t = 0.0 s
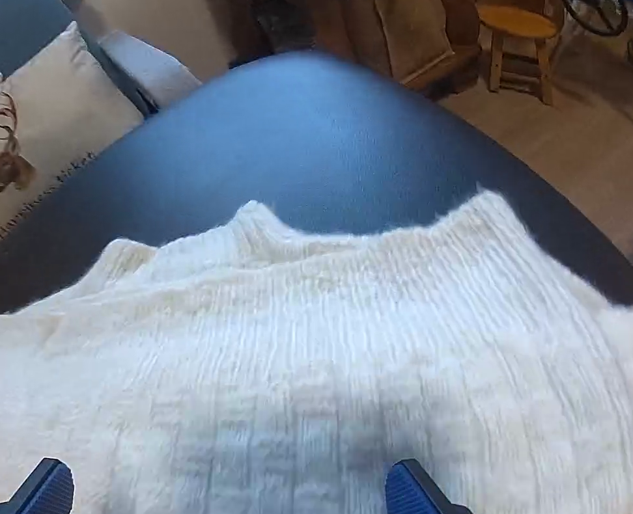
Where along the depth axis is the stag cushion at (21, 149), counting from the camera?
63.1 cm
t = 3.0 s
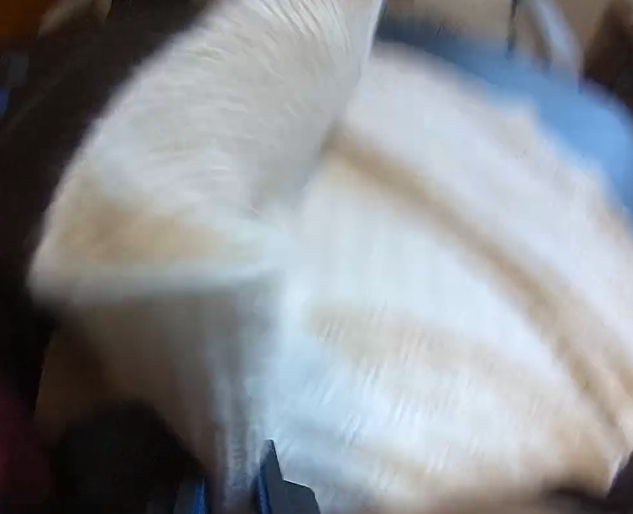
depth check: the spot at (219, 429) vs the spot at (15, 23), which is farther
the spot at (15, 23)
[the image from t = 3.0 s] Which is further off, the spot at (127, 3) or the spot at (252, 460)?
the spot at (127, 3)
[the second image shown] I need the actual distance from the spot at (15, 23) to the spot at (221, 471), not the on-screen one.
166.6 cm
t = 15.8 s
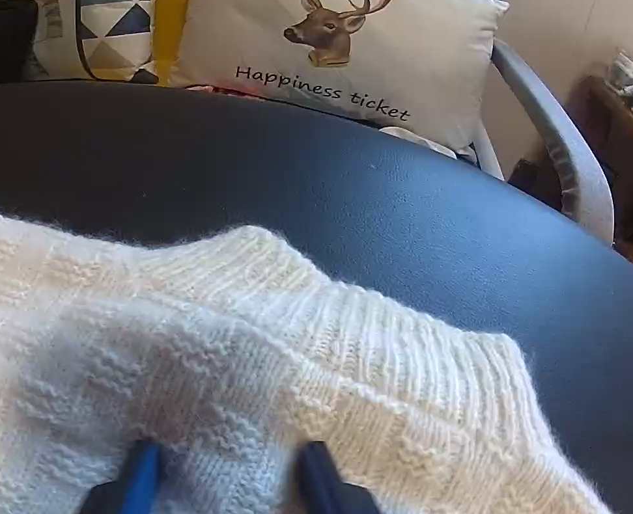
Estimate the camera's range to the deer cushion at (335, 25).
54.0 cm
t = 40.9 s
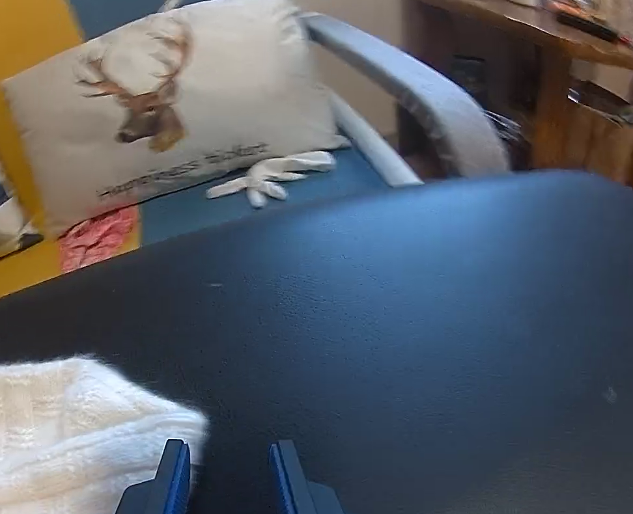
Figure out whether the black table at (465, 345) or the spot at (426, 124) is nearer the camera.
the black table at (465, 345)
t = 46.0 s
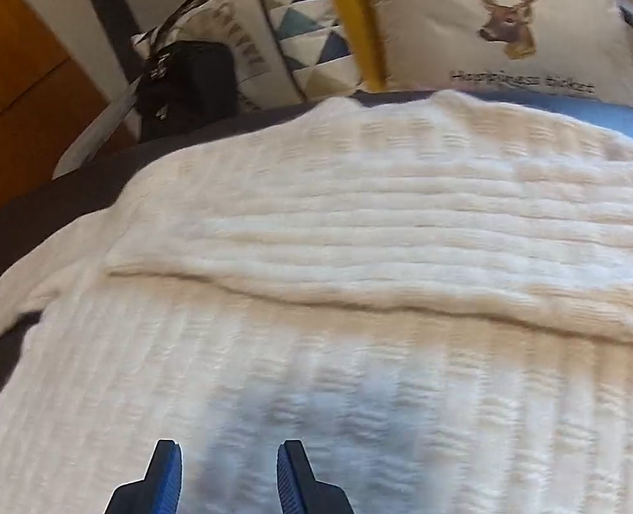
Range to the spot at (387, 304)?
18.0 cm
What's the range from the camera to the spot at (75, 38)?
112.7 cm
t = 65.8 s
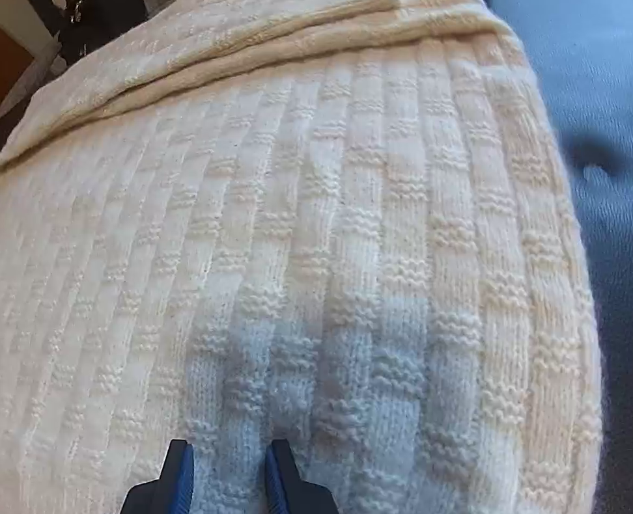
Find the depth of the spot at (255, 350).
12.6 cm
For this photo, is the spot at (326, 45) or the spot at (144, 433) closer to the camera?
the spot at (144, 433)
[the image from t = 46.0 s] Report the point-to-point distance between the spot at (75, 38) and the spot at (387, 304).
153.6 cm
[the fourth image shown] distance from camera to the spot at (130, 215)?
60.2 cm
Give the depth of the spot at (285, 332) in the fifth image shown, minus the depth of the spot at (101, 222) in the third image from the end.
-40.4 cm
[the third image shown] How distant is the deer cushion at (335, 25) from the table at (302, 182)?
46.6 cm
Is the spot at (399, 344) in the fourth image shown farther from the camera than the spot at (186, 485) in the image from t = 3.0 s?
yes
